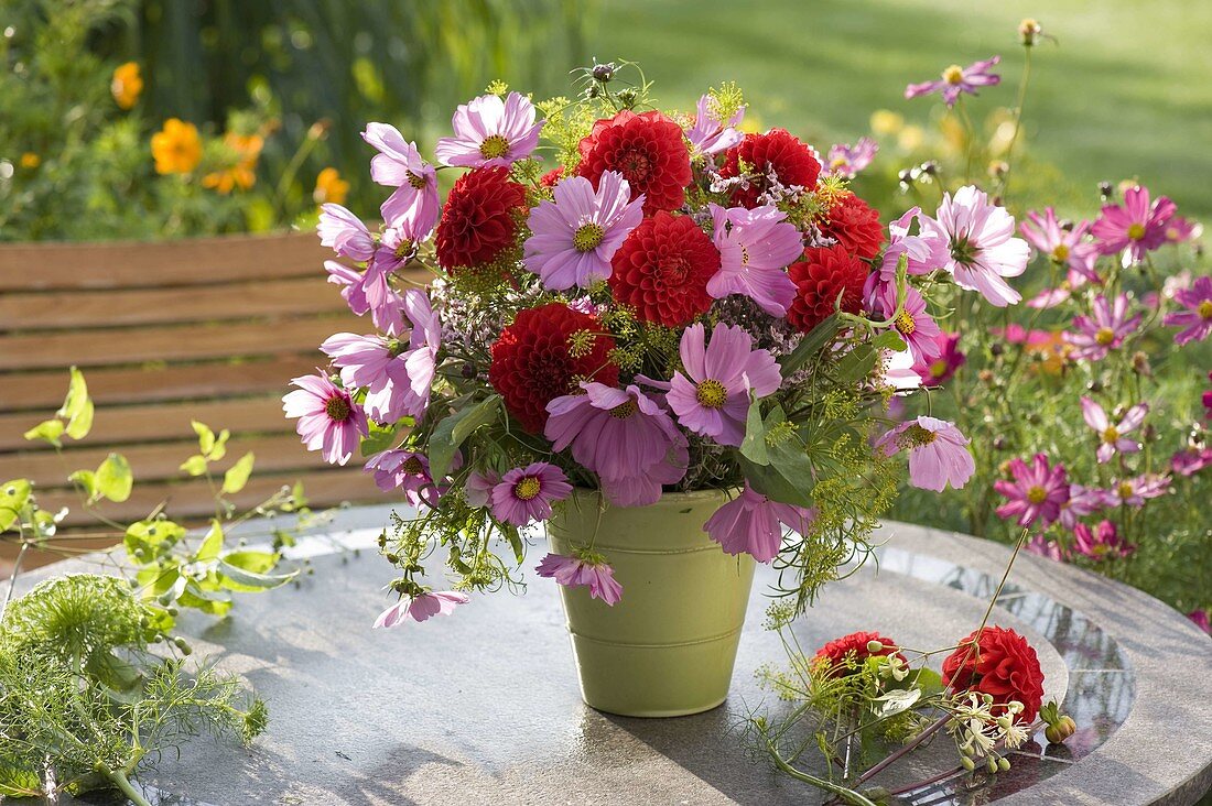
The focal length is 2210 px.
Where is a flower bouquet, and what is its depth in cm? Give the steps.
Pixel: (637, 368)
Edges: (298, 380), (1013, 301)
Size in the image = √((1013 − 298)² + (380 − 301)²) = 719 px
Physical size ≈ 45.4 cm
Distance = focal length × physical size ÷ size in the image = 2210 × 45.4 ÷ 719 = 139.5 cm
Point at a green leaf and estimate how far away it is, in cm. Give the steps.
Pixel: (458, 433)
Edges: (429, 476), (494, 395)
Size in the image = √((494 − 429)² + (476 − 395)²) = 104 px
Physical size ≈ 6.3 cm
Distance = focal length × physical size ÷ size in the image = 2210 × 6.3 ÷ 104 = 133.9 cm
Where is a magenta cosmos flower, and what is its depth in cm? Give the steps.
Pixel: (619, 440)
Edges: (555, 399), (679, 480)
Size in the image = √((679 − 555)² + (480 − 399)²) = 148 px
Physical size ≈ 9.0 cm
Distance = focal length × physical size ÷ size in the image = 2210 × 9.0 ÷ 148 = 134.4 cm
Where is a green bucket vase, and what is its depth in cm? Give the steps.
Pixel: (653, 603)
Edges: (639, 507), (673, 715)
Size in the image = √((673 − 639)² + (715 − 507)²) = 211 px
Physical size ≈ 14.2 cm
Distance = focal length × physical size ÷ size in the image = 2210 × 14.2 ÷ 211 = 148.7 cm
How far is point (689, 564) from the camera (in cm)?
146.1
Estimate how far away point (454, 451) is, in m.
1.354
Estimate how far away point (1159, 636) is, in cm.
163.7
